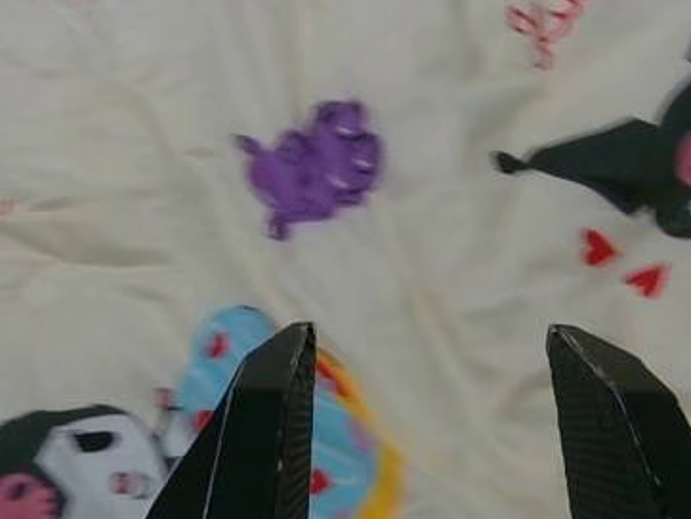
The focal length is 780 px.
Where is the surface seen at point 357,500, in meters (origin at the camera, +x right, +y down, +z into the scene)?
(0.006, 0.111, 0.365)

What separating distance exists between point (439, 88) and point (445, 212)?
10.0 centimetres

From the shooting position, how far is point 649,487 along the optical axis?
7.7 cm

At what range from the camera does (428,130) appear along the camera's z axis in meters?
0.508

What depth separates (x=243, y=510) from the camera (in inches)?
3.03

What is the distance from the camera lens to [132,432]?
40.9 cm

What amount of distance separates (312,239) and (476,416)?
0.145m

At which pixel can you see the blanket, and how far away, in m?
(422, 124), 0.510 m

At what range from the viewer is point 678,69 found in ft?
1.592

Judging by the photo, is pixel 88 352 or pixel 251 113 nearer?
pixel 88 352

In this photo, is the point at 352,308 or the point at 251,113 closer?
the point at 352,308

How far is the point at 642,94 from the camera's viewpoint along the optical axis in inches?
18.98

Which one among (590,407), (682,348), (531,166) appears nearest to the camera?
(590,407)

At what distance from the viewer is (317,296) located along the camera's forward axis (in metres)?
0.452

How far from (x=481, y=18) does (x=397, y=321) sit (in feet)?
0.785

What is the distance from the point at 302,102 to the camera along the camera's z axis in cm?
53.6

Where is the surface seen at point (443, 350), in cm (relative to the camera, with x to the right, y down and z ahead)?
(5.3, 5.0, 43.0)

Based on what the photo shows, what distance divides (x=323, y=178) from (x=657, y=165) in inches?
7.88
